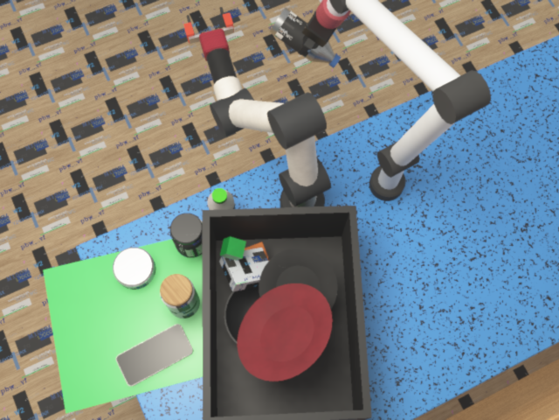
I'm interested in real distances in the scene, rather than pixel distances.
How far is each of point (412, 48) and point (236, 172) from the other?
1.50 metres

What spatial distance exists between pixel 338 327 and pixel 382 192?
12.18 inches

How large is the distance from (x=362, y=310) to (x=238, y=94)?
0.50 m

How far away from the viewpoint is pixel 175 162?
2.59 m

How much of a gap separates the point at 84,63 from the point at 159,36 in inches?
11.93

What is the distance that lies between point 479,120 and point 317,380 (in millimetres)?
706

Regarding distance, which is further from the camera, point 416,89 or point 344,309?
point 416,89

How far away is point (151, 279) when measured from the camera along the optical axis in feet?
4.89

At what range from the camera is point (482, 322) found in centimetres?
148.2

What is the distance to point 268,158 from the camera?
8.518 ft

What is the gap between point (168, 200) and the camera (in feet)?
8.33

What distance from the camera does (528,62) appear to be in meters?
1.68

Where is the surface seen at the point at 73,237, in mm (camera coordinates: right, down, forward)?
(-718, 96, 2493)

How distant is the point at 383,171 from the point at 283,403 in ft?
1.70

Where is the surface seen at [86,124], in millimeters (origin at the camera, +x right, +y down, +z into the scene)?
(-714, -314, 2632)

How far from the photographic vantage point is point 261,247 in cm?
146.5

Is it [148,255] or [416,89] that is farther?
[416,89]

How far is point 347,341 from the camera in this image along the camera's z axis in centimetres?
146.1

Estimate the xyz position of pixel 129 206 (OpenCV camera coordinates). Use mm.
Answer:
(-533, -11, 2531)

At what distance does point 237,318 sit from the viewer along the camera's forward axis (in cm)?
146.1
